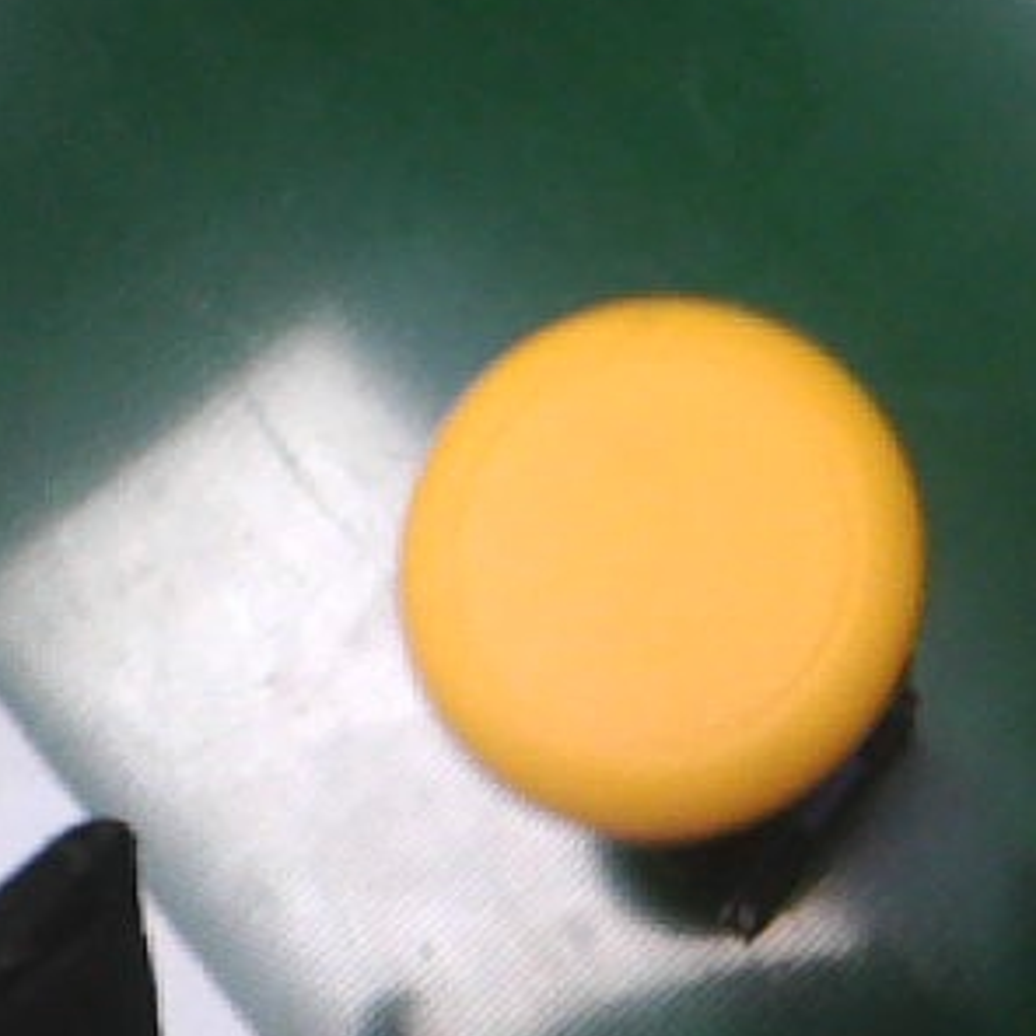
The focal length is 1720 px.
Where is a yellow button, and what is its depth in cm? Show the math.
Pixel: (663, 540)
Edge pixels: (477, 754), (853, 378)
Size in the image = √((853 − 477)² + (754 − 378)²) = 532 px
Real size ≈ 3.8 cm
Depth = focal length × real size ÷ size in the image = 1720 × 3.8 ÷ 532 = 12.3 cm
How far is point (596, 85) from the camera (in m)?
0.222
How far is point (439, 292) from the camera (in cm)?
21.5
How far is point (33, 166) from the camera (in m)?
0.226
